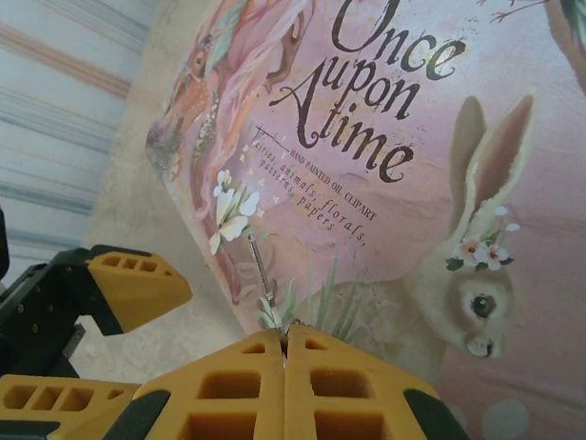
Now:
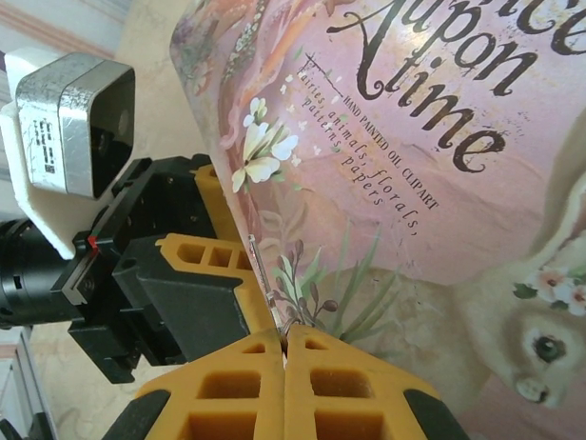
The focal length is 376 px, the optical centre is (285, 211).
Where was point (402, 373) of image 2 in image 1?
on the gripper
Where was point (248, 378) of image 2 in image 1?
on the gripper
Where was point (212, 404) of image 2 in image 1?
on the gripper
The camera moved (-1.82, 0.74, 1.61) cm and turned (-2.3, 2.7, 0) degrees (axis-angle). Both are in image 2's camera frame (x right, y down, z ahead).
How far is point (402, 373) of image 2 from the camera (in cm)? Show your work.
In image 1: it moves with the camera, so can't triangulate
Depth by eye ≈ 6.9 cm
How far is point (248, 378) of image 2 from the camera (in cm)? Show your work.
In image 1: it moves with the camera, so can't triangulate
Depth by eye ≈ 7.2 cm
